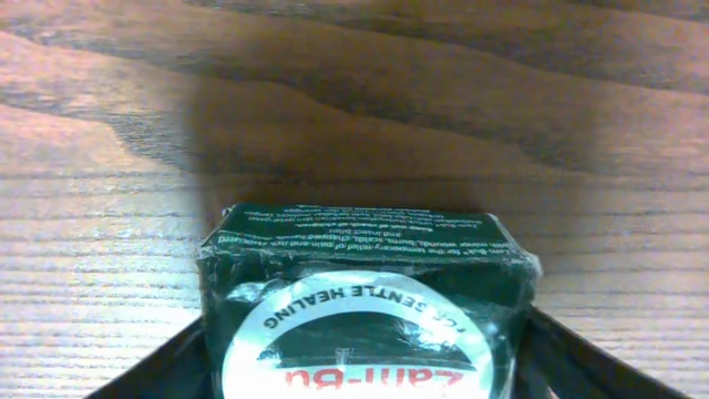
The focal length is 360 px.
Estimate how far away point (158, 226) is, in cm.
8.9
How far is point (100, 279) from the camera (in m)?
0.093
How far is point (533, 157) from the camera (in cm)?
8.4
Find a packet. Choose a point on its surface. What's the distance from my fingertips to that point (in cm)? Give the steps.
Where the fingertips would meet: pixel (350, 330), depth: about 9.5 cm
Packet: pixel (366, 299), depth: about 6.6 cm
Forward = object depth - fingertip depth = 6.6 - 9.5 = -2.9 cm
Right of the fingertips: about 0.3 cm
Down from the fingertips: about -1.6 cm
Total distance = sqrt(forward^2 + right^2 + down^2) = sqrt((-2.9)^2 + 0.3^2 + (-1.6)^2) = 3.3 cm
